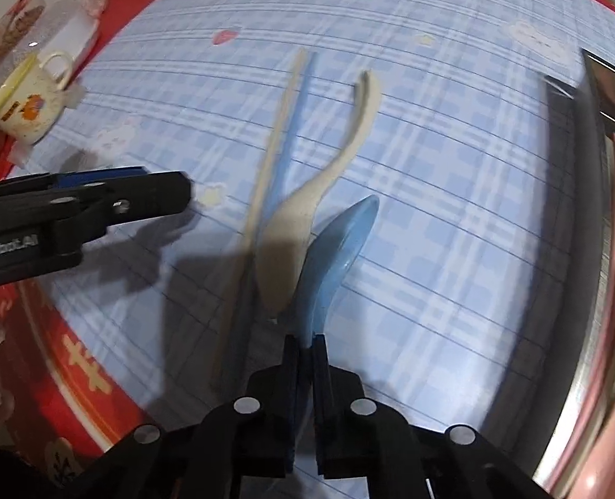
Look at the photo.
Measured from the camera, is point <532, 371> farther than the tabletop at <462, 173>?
No
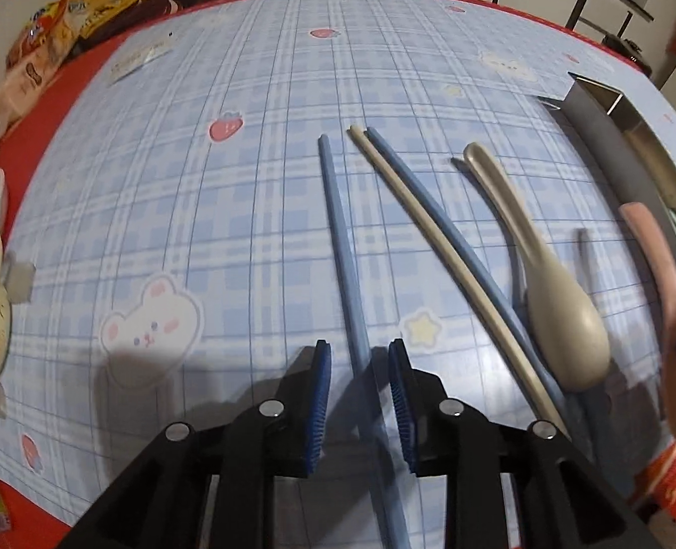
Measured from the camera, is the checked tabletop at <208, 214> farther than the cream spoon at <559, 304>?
Yes
